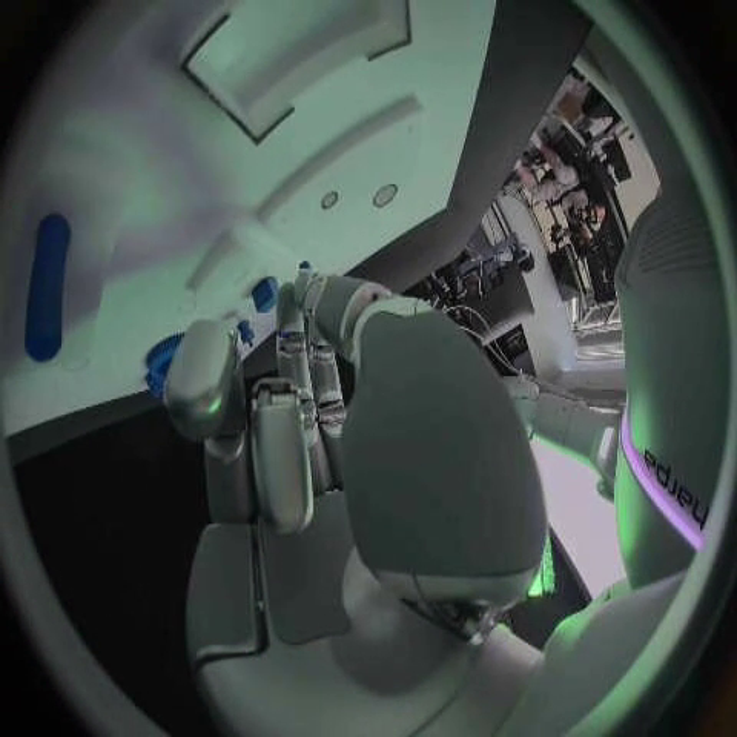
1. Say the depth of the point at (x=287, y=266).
16.6 centimetres
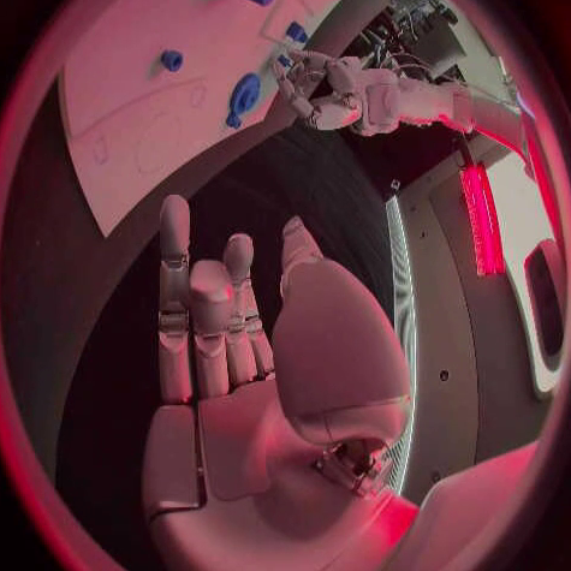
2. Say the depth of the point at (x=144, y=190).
14.2 centimetres
